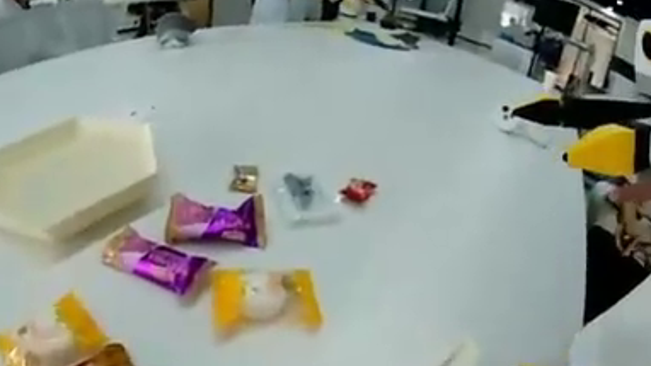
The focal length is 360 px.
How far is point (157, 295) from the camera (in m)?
0.237
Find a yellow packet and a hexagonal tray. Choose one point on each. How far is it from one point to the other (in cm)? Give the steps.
Yellow packet: at (249, 297), depth ≈ 22.5 cm
Hexagonal tray: at (53, 183), depth ≈ 31.4 cm
Difference in the image plane ≈ 23.9 cm
Depth difference = 31.4 - 22.5 = 8.9 cm
Straight-line distance = √(difference in the image plane² + depth difference²) = √(23.9² + 8.9²) = 25.5 cm
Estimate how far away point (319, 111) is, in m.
0.549
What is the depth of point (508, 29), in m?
4.276
